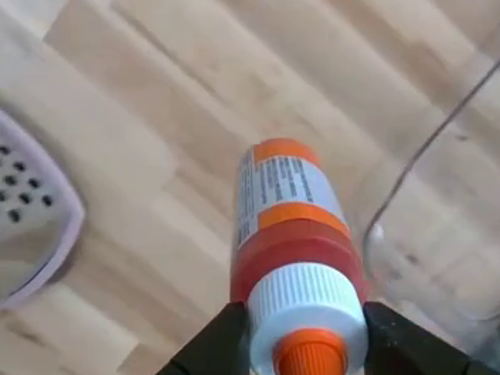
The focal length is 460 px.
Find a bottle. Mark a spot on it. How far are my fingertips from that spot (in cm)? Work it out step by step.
Where the fingertips would meet: at (313, 320), depth ≈ 10.9 cm
Bottle: at (296, 275), depth ≈ 9.7 cm
Forward = object depth − fingertip depth = 9.7 − 10.9 = -1.2 cm
Right of the fingertips ≈ -0.5 cm
Down from the fingertips ≈ -1.2 cm
Straight-line distance = √(forward² + right² + down²) = √((-1.2)² + (-0.5)² + (-1.2)²) = 1.8 cm
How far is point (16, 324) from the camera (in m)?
0.346
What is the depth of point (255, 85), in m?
0.302
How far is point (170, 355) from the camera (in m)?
0.352
